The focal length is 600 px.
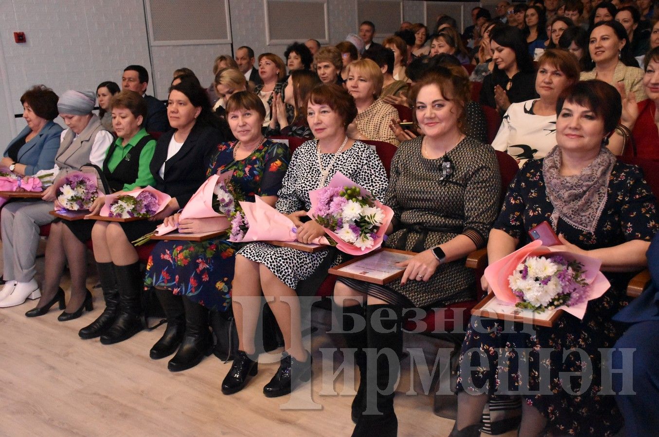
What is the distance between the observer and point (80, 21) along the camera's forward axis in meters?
6.25

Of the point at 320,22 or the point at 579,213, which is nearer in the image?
the point at 579,213

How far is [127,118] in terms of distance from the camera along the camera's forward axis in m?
3.48

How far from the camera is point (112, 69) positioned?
6.56m

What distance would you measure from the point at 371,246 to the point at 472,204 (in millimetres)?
413

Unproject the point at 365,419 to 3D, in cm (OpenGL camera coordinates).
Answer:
(13, -72, -215)

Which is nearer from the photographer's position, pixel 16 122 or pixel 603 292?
pixel 603 292

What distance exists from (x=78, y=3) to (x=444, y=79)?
5186 mm

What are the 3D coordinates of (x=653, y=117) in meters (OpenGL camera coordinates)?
(1.40, 0.44, -2.61)

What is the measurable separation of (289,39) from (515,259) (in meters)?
6.94

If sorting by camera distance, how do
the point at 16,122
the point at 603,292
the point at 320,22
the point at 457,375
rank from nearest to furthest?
1. the point at 603,292
2. the point at 457,375
3. the point at 16,122
4. the point at 320,22

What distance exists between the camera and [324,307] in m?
2.66

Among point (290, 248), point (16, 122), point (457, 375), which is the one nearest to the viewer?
point (457, 375)

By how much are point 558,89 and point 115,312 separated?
2563 millimetres

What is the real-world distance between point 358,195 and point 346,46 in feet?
11.4

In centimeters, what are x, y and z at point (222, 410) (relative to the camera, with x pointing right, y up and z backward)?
(-44, -79, -248)

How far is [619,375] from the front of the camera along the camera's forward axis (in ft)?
5.53

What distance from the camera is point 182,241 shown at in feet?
9.64

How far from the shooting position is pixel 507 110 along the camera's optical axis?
303 cm

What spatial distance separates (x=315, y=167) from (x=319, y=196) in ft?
1.54

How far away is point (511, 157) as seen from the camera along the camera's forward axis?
2.46 meters

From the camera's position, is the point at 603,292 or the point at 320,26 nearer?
the point at 603,292

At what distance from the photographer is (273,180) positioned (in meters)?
2.96
